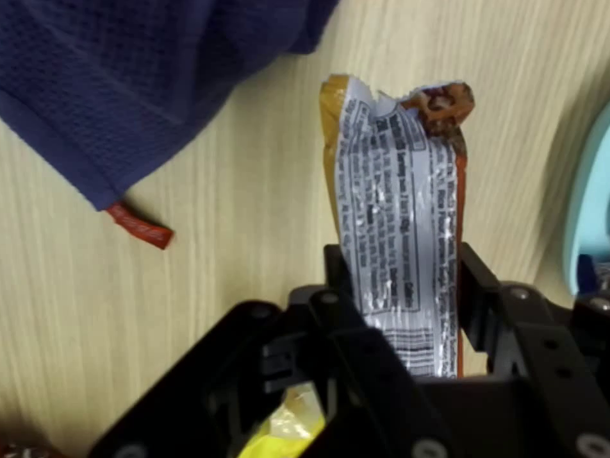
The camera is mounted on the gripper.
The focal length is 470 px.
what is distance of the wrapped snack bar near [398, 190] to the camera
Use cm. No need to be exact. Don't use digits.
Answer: fourteen centimetres
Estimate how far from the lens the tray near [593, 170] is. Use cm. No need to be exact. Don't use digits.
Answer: twenty-seven centimetres
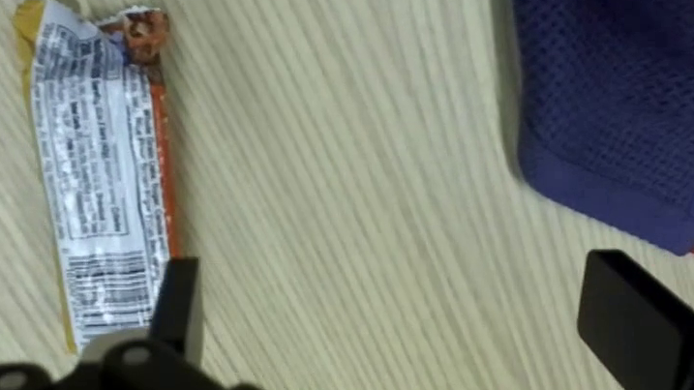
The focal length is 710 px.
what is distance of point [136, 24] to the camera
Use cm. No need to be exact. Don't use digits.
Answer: twenty-two centimetres
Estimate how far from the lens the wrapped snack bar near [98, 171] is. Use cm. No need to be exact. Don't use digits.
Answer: twenty-two centimetres
